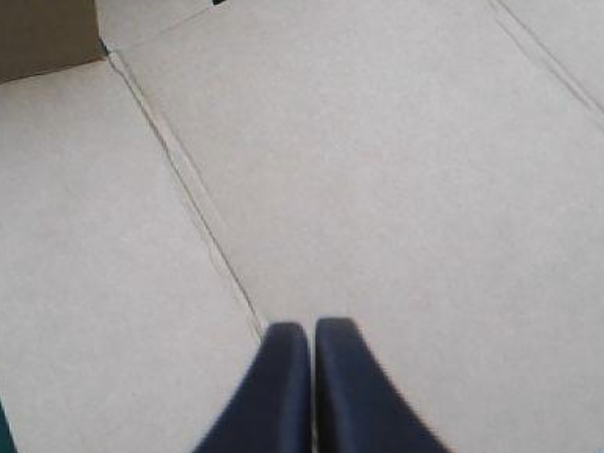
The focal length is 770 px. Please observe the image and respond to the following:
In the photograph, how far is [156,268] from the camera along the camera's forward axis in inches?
13.04

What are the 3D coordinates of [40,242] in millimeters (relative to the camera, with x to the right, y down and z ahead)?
(-115, 7, 343)

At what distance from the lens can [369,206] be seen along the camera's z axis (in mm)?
331

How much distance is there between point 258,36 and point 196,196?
0.286ft

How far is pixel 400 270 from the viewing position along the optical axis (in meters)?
0.32

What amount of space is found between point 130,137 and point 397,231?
0.13 metres

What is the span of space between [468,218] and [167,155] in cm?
13.7

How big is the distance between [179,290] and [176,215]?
35mm

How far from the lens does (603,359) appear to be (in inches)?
11.68

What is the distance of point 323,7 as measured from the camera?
0.37 m

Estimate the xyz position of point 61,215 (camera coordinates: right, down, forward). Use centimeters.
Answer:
(-10.7, -0.5, 34.7)

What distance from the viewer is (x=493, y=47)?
0.35 m

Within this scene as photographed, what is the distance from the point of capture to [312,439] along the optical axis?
0.331 ft

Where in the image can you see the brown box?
(432, 152)

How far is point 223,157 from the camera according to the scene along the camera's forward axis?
1.143ft
